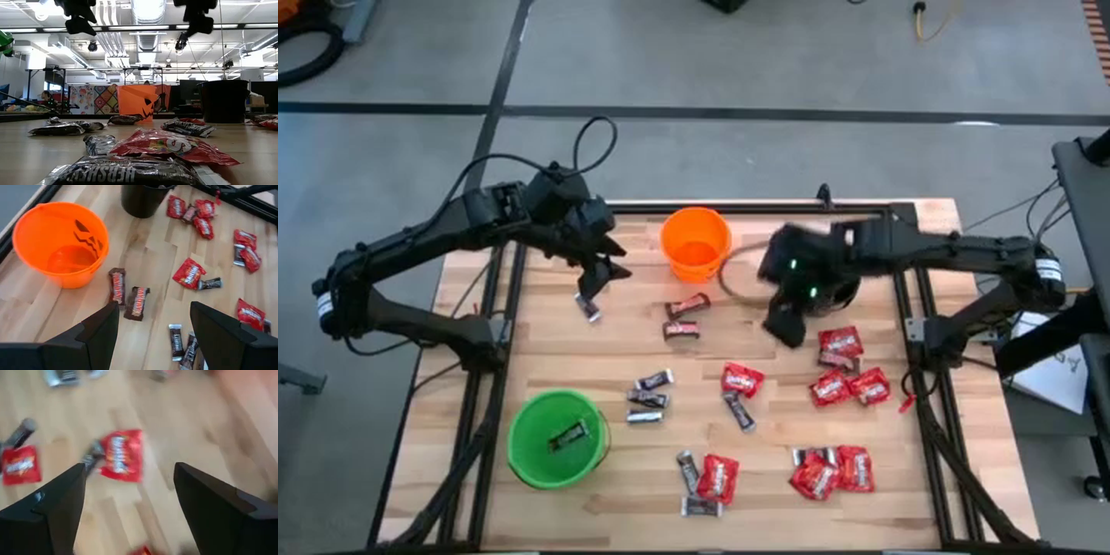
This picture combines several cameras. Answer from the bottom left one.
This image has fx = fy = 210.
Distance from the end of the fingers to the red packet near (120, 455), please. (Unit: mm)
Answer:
about 214 millimetres
